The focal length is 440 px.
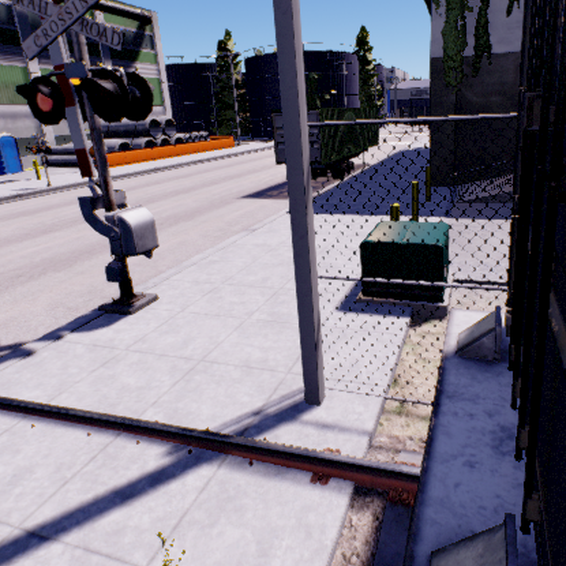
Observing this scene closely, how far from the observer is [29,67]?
36655mm

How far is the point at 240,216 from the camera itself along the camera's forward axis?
15622mm

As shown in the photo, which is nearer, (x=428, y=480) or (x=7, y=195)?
(x=428, y=480)

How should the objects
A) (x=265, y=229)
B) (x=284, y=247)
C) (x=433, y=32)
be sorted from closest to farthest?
1. (x=284, y=247)
2. (x=265, y=229)
3. (x=433, y=32)

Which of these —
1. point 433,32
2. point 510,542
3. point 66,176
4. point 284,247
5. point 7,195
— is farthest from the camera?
point 66,176

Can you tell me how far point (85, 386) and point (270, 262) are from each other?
468 cm

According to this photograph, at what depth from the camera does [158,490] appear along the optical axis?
418 cm

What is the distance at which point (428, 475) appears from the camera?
1999 mm

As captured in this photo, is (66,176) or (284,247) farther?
(66,176)

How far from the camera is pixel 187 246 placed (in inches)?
492

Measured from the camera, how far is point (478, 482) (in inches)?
75.7

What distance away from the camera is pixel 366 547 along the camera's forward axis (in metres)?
3.47

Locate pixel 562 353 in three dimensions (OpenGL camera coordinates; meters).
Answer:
(0.88, -0.22, -1.30)

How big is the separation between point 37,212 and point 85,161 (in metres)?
13.9

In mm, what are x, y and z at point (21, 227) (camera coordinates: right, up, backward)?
(-9142, 2116, -16695)

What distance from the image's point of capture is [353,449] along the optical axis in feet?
14.0

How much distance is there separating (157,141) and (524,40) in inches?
1703

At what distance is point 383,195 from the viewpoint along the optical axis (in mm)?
15831

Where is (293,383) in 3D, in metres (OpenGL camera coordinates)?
(0.16, -1.17, -5.38)

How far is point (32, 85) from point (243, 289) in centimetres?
453

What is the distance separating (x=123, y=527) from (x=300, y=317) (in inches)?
88.0

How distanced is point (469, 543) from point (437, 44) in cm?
1731

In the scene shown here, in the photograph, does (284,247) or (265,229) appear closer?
(284,247)
